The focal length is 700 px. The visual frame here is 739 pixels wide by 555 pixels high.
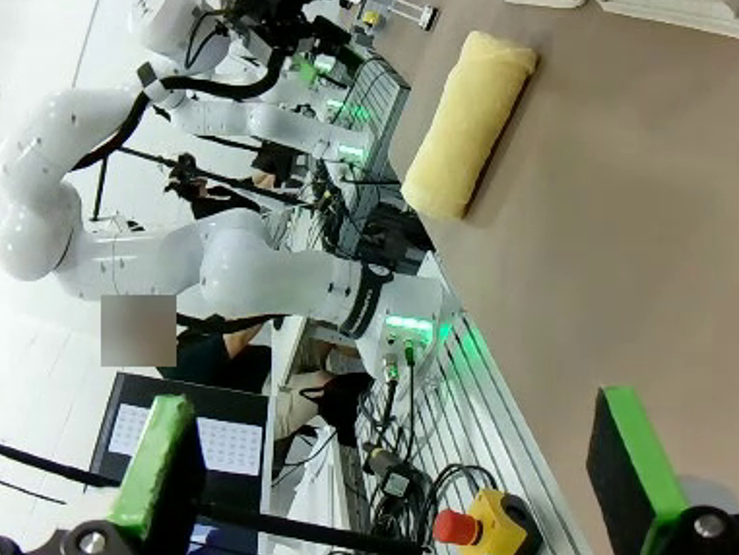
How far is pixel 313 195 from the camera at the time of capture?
2701 mm

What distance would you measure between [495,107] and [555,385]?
0.336 m

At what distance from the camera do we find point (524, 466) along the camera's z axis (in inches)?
31.02

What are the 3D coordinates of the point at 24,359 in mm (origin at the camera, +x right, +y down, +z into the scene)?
(-1985, 495, 3709)

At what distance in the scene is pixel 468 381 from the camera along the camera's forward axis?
100.1 centimetres

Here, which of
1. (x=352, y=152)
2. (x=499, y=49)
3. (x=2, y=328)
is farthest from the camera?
(x=2, y=328)

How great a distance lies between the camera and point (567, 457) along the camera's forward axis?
0.471m

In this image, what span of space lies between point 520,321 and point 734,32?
30.1cm

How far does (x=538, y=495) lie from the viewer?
2.427ft

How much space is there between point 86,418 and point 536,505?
3351mm

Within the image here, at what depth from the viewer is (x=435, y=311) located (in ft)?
3.750

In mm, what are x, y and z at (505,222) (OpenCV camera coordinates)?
(135, -54, 690)

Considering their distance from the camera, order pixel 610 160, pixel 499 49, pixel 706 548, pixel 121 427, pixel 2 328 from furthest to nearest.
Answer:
pixel 2 328 → pixel 121 427 → pixel 499 49 → pixel 610 160 → pixel 706 548

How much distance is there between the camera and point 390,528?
1.067 m

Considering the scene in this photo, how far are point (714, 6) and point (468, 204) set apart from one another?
43.6 centimetres

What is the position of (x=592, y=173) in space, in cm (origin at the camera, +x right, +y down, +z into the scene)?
(18.2, -8.4, 55.0)

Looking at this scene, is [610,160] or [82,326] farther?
[82,326]

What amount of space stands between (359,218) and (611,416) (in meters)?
2.100

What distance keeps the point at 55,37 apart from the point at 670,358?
15.451ft

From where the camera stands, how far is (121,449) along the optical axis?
1336 millimetres

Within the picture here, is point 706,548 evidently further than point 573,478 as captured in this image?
No

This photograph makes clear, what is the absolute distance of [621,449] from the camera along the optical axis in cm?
11.7
